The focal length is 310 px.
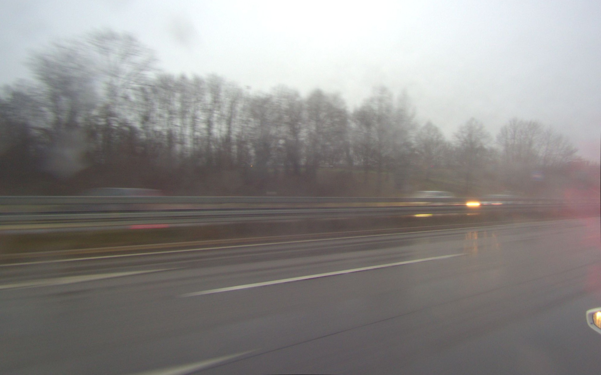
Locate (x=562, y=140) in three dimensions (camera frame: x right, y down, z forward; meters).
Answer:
(16.32, -3.00, 19.34)

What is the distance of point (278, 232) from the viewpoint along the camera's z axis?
958 cm

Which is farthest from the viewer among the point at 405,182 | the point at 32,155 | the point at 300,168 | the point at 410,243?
the point at 300,168

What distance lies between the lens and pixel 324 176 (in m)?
38.4

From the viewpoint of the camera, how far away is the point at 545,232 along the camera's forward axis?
781 inches

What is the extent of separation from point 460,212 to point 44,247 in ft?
55.7

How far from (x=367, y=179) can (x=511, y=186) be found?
37450mm

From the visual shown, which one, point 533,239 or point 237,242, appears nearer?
point 237,242

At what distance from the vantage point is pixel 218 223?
10.5 m

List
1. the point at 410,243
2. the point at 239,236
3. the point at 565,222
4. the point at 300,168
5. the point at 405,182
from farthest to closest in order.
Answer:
1. the point at 300,168
2. the point at 405,182
3. the point at 565,222
4. the point at 239,236
5. the point at 410,243

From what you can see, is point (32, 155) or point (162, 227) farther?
point (32, 155)

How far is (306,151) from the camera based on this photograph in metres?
41.7

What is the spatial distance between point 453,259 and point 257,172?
4325 cm

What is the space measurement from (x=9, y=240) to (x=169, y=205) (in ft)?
11.5

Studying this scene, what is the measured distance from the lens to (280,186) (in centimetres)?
3573

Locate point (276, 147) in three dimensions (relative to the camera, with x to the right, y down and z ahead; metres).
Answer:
(-3.47, -5.44, 41.30)

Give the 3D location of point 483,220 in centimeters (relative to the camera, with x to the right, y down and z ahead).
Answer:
(874, 143, 1492)

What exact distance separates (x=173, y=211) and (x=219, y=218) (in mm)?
1330

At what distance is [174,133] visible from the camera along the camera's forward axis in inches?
1280

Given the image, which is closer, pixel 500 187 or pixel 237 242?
pixel 237 242

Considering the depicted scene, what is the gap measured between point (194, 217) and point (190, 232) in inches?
19.4

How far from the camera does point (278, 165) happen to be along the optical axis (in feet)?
136

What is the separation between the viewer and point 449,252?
24.4 ft
